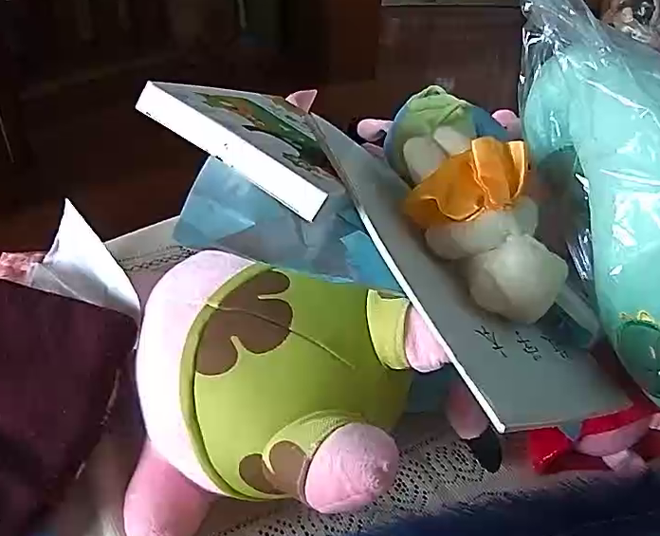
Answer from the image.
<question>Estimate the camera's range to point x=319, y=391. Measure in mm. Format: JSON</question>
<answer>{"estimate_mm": 244}</answer>
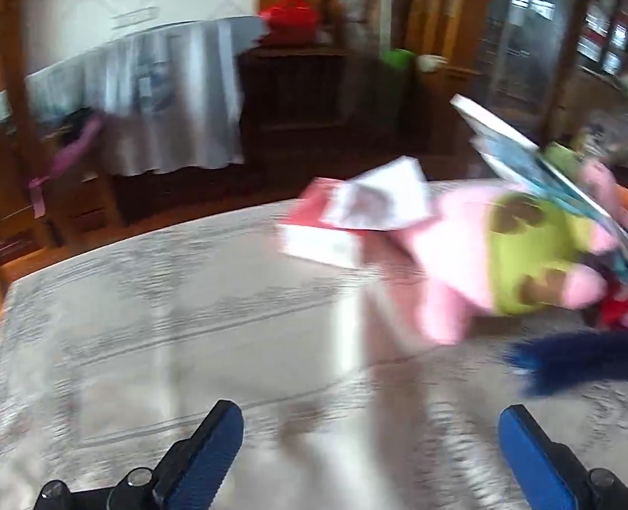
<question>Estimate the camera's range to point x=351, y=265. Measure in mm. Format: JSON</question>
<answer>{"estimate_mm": 388}</answer>
